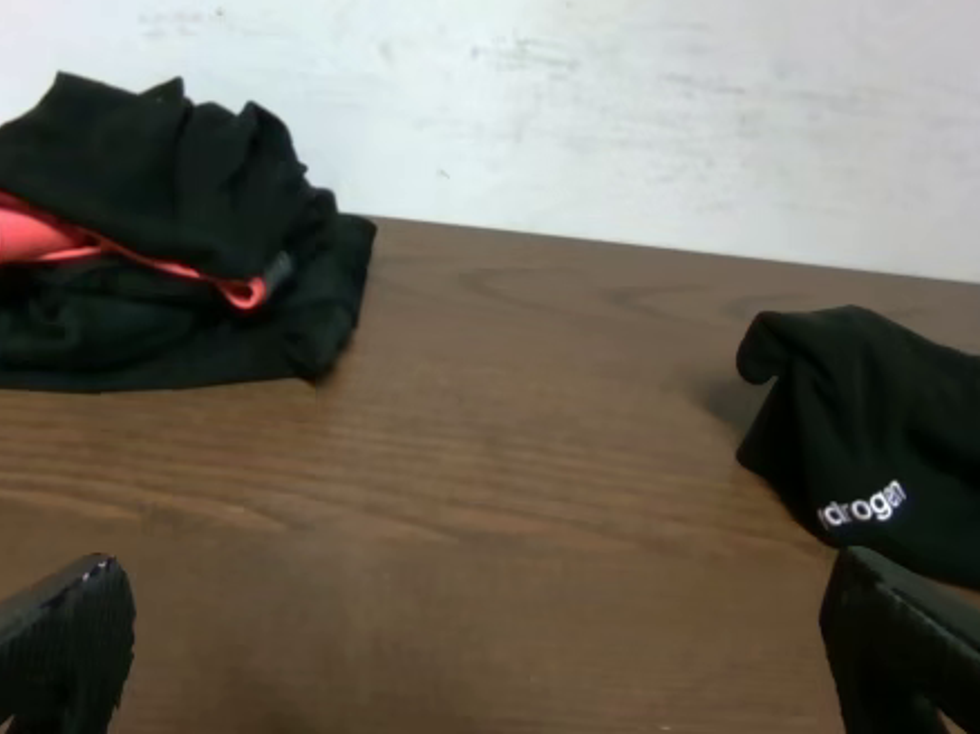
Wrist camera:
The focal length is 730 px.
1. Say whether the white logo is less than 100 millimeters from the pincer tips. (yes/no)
no
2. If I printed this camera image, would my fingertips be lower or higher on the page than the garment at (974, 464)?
lower
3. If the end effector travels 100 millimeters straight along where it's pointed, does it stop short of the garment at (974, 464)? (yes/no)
yes
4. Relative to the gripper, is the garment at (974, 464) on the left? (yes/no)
no
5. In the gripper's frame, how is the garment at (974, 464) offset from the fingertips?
246 millimeters right, 137 millimeters down, 213 millimeters forward
